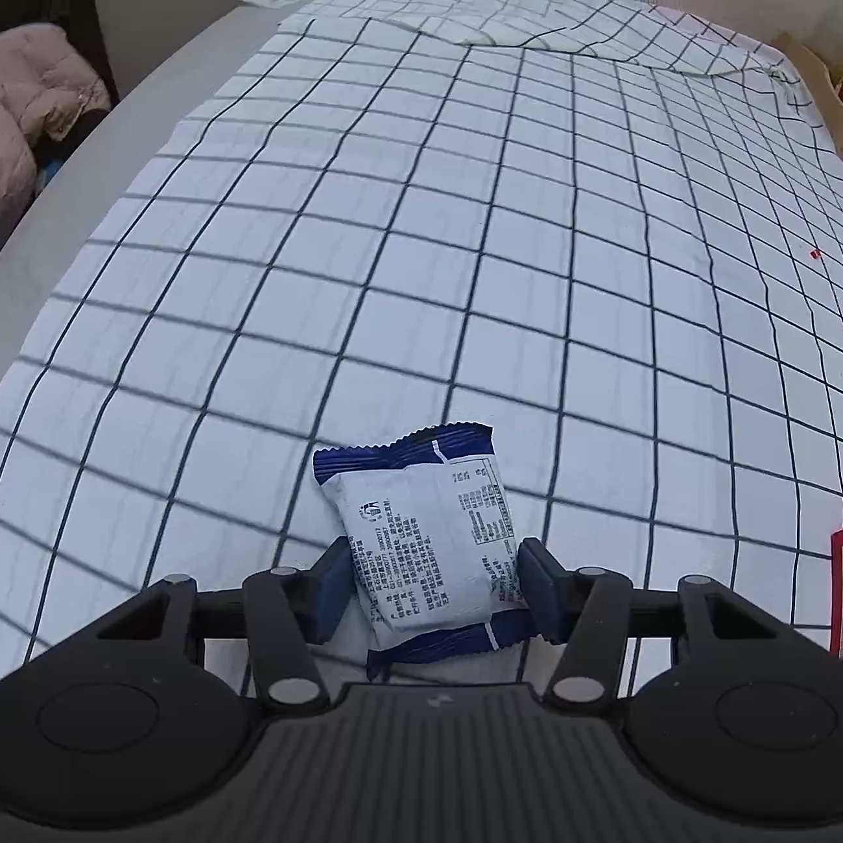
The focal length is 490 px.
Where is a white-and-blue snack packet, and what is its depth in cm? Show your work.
Pixel: (422, 504)
Endpoints: (400, 440), (450, 655)
Apparent size = sqrt((450 - 400)^2 + (655 - 440)^2) = 221 px
Physical size: about 7.3 cm
Distance = focal length * physical size / apparent size = 490 * 7.3 / 221 = 16.2 cm
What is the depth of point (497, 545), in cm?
15.1
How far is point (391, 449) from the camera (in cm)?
16.3
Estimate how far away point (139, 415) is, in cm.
17.7
